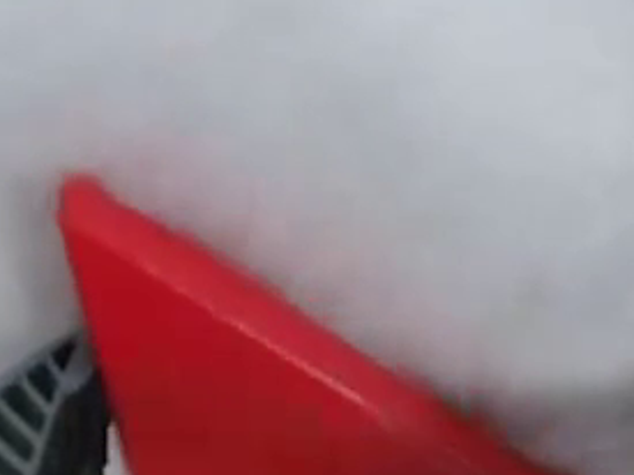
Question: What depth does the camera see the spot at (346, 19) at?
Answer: 99 mm.

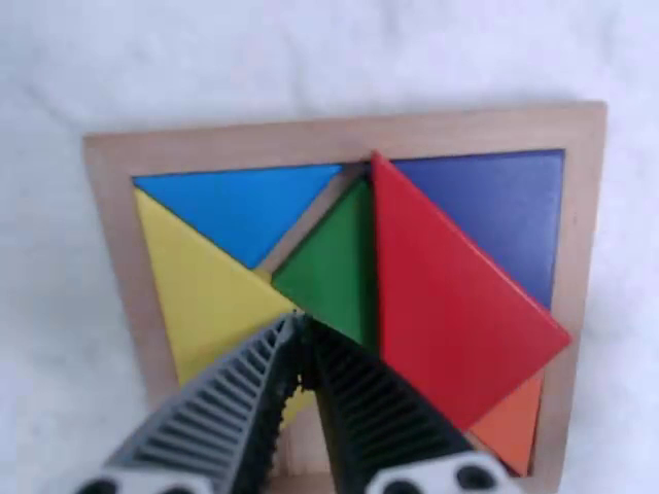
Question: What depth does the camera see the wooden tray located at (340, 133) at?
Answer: 116 mm.

